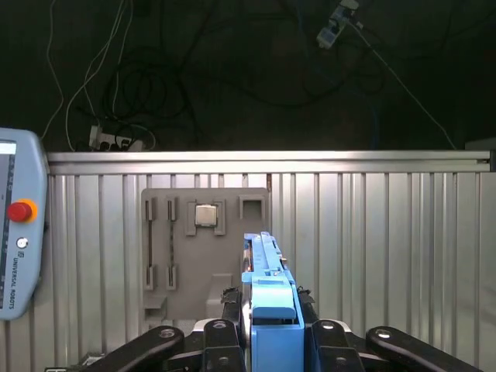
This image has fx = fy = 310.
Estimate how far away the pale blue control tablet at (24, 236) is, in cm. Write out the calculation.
Physical size ≈ 28.3 cm
Edge pixels: (24, 130), (24, 312)
Apparent size = 312 - 130 = 182 px
Distance from the camera = focal length · physical size / apparent size = 310 · 28.3 / 182 = 48.2 cm
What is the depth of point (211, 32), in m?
1.309
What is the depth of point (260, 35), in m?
1.314
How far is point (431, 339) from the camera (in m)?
0.525
